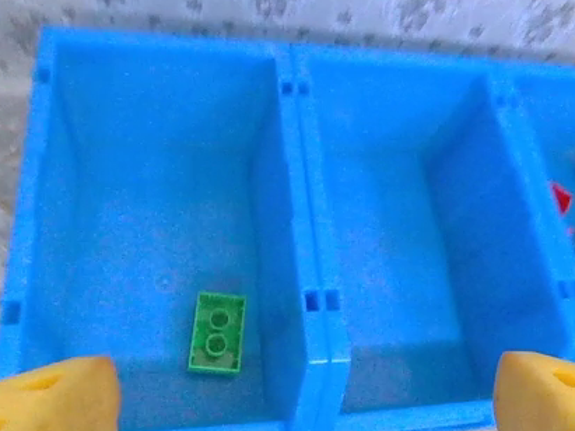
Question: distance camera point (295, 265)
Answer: 0.299 metres

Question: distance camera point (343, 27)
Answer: 0.428 metres

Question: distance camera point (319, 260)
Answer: 0.296 metres

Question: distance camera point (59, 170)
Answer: 0.335 metres

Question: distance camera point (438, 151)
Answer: 0.442 metres

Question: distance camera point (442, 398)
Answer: 0.392 metres

